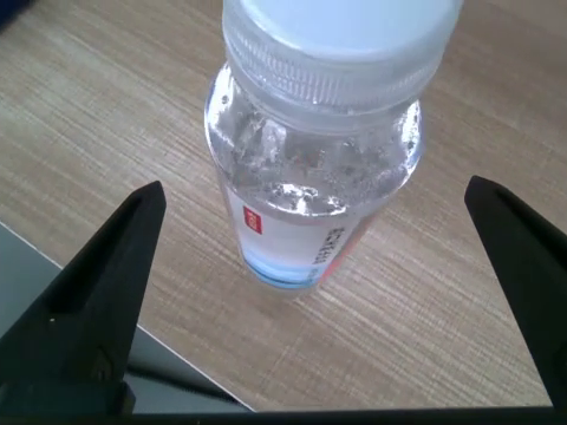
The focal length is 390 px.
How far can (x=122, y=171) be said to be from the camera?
0.260 metres

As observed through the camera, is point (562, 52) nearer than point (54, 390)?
No

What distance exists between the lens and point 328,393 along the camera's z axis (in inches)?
8.71

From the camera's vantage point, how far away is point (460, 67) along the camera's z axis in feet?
0.997

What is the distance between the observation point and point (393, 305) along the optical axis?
0.239m

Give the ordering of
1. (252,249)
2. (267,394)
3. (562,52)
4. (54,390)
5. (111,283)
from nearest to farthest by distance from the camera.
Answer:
(54,390) → (111,283) → (252,249) → (267,394) → (562,52)

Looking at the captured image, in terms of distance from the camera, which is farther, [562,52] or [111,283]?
[562,52]

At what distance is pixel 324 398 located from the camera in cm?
22.0

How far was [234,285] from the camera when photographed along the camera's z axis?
23.9 centimetres

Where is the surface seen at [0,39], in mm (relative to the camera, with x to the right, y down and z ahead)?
(-216, -132, 290)

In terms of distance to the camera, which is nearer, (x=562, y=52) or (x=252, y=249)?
(x=252, y=249)

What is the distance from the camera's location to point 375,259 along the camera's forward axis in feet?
0.815

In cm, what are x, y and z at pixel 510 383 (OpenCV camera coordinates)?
(13.6, 10.2, 22.7)

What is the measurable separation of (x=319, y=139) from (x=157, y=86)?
248 millimetres

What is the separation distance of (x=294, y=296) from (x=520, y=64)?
0.263 meters

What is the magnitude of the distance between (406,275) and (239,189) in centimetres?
18.5

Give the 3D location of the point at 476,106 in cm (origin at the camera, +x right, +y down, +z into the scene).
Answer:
(14.8, -8.1, 29.2)

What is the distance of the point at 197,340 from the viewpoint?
228mm

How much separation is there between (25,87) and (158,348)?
21.3 centimetres

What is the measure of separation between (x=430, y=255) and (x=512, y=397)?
0.306 ft

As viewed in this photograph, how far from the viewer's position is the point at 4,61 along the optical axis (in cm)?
28.5

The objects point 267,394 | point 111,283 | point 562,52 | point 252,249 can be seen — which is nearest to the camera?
point 111,283

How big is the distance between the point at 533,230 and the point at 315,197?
5.3 cm
